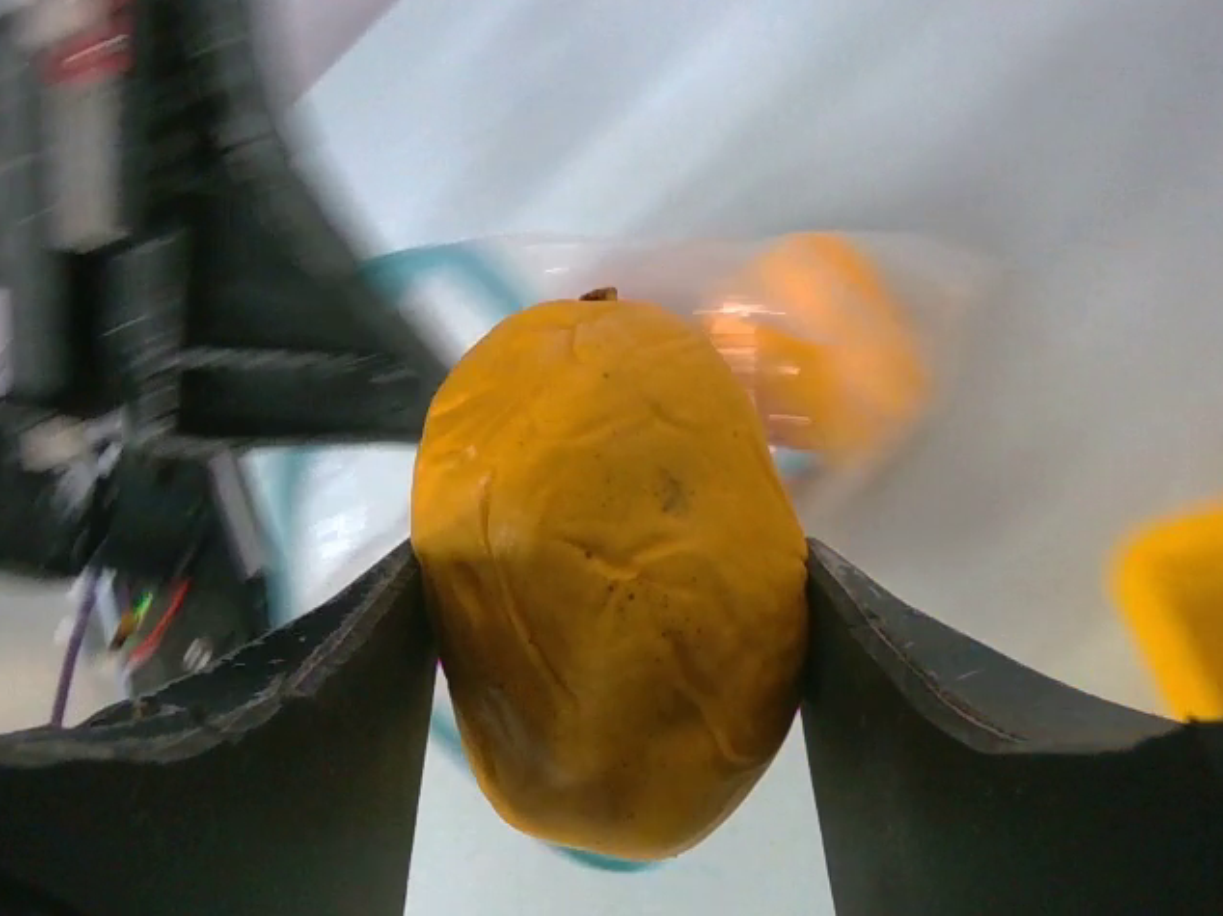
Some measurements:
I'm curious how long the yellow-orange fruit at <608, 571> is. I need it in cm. ~8.3 centimetres
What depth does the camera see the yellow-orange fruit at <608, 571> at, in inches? ~4.3 inches
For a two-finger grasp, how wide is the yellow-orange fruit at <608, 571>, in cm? ~5.5 centimetres
